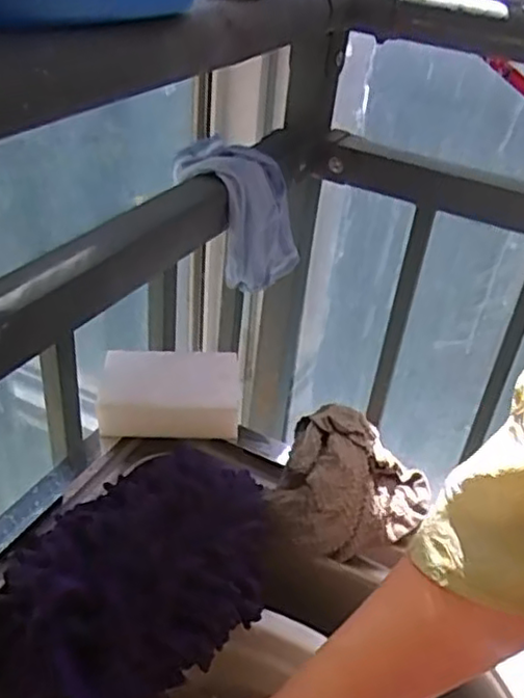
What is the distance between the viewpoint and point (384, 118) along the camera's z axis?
84.3 centimetres

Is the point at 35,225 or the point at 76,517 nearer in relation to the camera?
the point at 76,517

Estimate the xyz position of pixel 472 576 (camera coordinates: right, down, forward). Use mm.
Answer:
(98, 106, 317)

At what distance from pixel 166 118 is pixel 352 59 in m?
0.236

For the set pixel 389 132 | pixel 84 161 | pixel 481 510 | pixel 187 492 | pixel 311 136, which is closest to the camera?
pixel 481 510

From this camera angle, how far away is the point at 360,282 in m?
0.990

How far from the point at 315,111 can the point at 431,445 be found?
53.5cm

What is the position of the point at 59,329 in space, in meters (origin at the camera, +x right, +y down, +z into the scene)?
(-0.132, -0.012, 0.462)

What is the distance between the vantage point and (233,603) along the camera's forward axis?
0.437 meters

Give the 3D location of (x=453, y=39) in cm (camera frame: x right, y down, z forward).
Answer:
(16.8, -26.9, 61.3)

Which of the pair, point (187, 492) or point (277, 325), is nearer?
point (187, 492)

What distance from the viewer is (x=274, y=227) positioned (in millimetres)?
664

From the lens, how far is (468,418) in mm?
985

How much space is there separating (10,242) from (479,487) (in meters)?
0.544

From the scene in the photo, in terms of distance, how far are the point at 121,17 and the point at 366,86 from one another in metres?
0.496

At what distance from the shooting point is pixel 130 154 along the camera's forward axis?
28.60 inches

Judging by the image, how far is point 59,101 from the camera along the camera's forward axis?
36.9 cm

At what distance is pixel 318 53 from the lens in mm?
697

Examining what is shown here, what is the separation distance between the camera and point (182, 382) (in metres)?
0.537

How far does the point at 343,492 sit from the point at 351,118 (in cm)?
55.6

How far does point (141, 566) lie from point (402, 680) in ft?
0.536

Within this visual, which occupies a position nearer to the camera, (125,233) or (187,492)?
(187,492)

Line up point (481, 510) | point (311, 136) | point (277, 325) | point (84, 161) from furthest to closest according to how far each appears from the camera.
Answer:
point (277, 325), point (311, 136), point (84, 161), point (481, 510)
